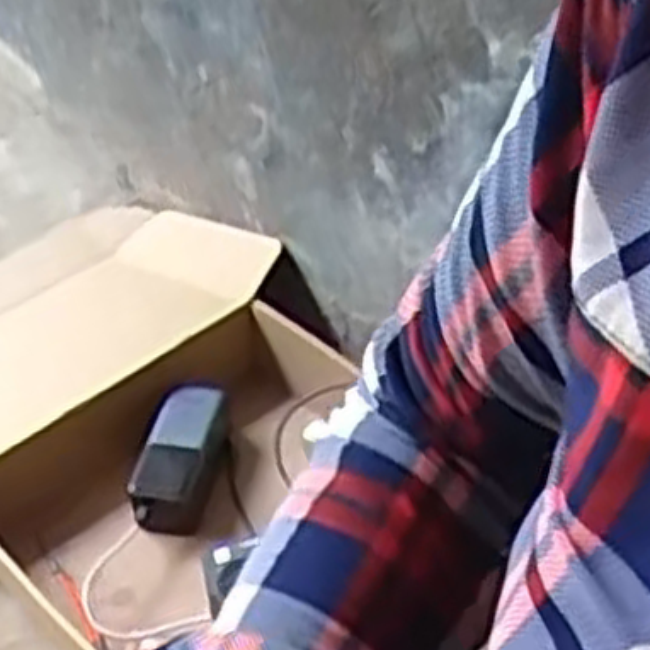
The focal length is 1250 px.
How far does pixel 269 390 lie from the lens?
3.582 ft

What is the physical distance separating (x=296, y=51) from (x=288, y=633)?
66.1cm

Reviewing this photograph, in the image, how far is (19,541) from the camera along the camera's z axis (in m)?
0.978

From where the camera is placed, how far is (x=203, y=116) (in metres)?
1.125

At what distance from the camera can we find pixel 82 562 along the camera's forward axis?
0.996m

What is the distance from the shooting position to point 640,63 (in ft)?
0.917

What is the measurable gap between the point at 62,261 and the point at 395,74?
0.499 metres

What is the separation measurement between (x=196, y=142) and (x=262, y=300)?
167 millimetres

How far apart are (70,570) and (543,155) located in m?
0.749

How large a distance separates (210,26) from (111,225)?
297 mm

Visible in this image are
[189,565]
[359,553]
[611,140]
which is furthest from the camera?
[189,565]

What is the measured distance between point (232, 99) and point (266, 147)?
0.161 ft

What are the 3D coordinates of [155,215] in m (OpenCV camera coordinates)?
(-0.172, -0.110, 1.274)

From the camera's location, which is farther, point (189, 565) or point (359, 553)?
point (189, 565)

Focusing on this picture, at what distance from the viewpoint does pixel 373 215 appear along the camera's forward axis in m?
0.987

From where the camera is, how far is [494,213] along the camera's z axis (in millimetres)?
364

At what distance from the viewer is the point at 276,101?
1024mm

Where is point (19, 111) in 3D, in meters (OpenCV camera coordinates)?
(-0.344, -0.240, 1.413)

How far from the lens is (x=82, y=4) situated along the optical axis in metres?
1.189

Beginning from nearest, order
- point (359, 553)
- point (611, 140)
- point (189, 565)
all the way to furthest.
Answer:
point (611, 140), point (359, 553), point (189, 565)

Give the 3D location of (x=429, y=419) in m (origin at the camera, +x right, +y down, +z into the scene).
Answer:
(0.034, 0.031, 0.414)
